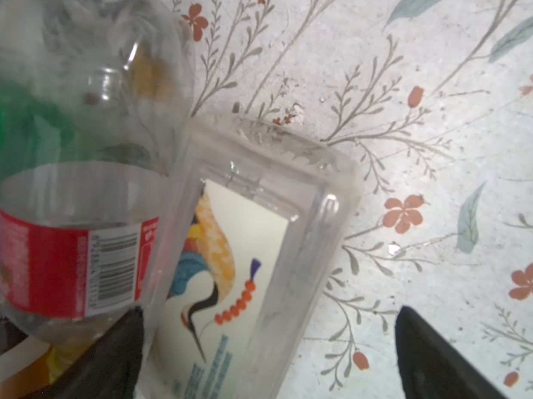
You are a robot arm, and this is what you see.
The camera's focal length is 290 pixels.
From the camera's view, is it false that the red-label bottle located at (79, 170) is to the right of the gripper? yes
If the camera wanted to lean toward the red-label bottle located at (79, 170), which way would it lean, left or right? left
